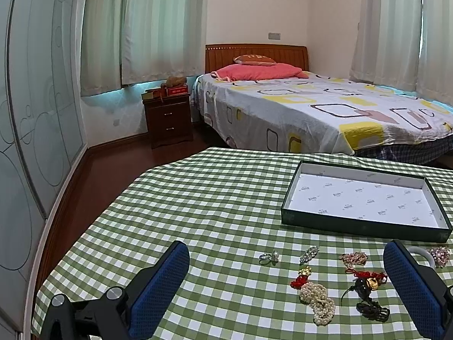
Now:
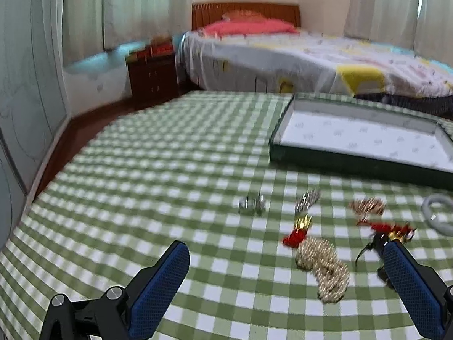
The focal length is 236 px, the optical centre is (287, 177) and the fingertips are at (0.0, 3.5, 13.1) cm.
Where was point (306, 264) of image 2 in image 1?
[306, 300]
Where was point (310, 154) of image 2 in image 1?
[314, 217]
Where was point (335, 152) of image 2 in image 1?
[333, 215]
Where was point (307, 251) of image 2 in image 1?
[307, 291]
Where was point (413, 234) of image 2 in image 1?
[386, 279]
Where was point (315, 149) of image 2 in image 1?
[318, 213]
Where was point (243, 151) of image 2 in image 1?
[260, 212]
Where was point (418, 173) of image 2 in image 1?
[399, 230]
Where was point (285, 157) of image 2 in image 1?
[293, 220]
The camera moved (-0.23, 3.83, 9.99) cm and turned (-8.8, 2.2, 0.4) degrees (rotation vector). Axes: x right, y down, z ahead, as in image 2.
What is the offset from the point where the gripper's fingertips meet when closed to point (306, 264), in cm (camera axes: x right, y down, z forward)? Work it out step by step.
Same point in image 1: (306, 300)
Lens distortion: too large to triangulate
Depth by eye ≈ 20.0 cm
Right of the camera ≈ 1.7 cm
Down from the camera ≈ 7.9 cm
Offset = (right, down, depth) − fingertips = (1.7, 7.9, 20.0) − (0.0, 3.5, 13.1) = (1.7, 4.4, 6.9) cm
If I closed now, would that point be between the fingertips? no
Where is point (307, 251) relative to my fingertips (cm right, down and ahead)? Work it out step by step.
Same point in image 1: (307, 291)
Lens distortion: too large to triangulate
Depth by eye ≈ 20.4 cm
Right of the camera ≈ 1.8 cm
Down from the camera ≈ 6.7 cm
Offset = (right, down, depth) − fingertips = (1.8, 6.7, 20.4) − (0.0, 3.5, 13.1) = (1.8, 3.2, 7.3) cm
If I closed now, would that point be between the fingertips? no
